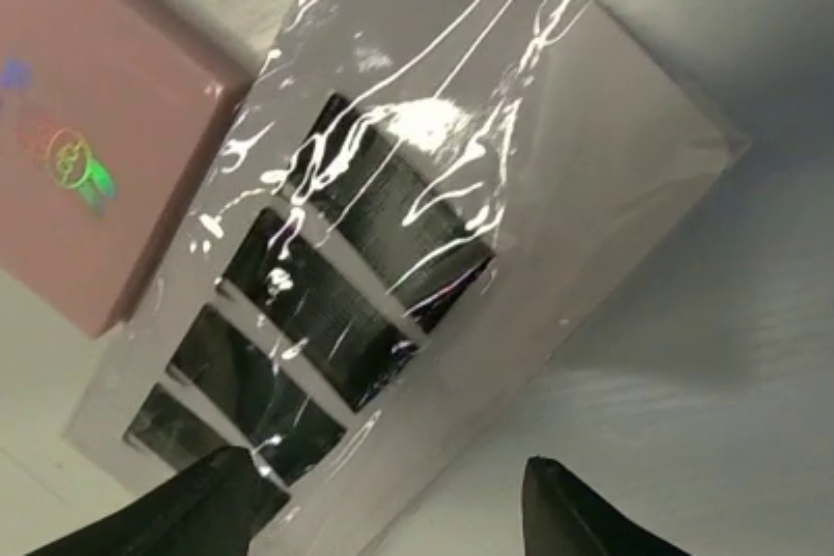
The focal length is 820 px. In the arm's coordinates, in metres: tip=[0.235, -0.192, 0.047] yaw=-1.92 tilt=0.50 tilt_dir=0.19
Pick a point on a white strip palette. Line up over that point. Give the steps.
White strip palette: at (376, 270)
Going straight down, the gripper lands at: (432, 386)
Error right in the image ≈ -0.011 m
Error up in the image ≈ 0.026 m
Image right, in the arm's axes = (cos(yaw), sin(yaw)) = (cos(-1.92), sin(-1.92)) = (-0.342, -0.940)
Image up, in the arm's axes = (-sin(yaw), cos(yaw)) = (0.940, -0.342)
Move = error right · image right + error up · image up = -0.011 · (-0.342, -0.940) + 0.026 · (0.940, -0.342) = (0.028, 0.001) m
New position = tip + move = (0.235, -0.192) + (0.028, 0.001) = (0.263, -0.191) m
Length of the move = √(0.028² + 0.001²) = 0.028 m
Lined up before moving (within 0.02 m)? 0.028 ≥ 0.02, so no
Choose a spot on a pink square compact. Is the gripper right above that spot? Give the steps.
Pink square compact: at (86, 123)
Going straight down, the gripper lands at: (432, 386)
Error right in the image ≈ -0.071 m
Error up in the image ≈ 0.055 m
Image right, in the arm's axes = (cos(yaw), sin(yaw)) = (cos(-1.92), sin(-1.92)) = (-0.342, -0.940)
Image up, in the arm's axes = (-sin(yaw), cos(yaw)) = (0.940, -0.342)
Move = error right · image right + error up · image up = -0.071 · (-0.342, -0.940) + 0.055 · (0.940, -0.342) = (0.076, 0.048) m
New position = tip + move = (0.235, -0.192) + (0.076, 0.048) = (0.311, -0.144) m
Length of the move = √(0.076² + 0.048²) = 0.090 m
Lined up (within 0.02 m)? 0.090 ≥ 0.02, so no
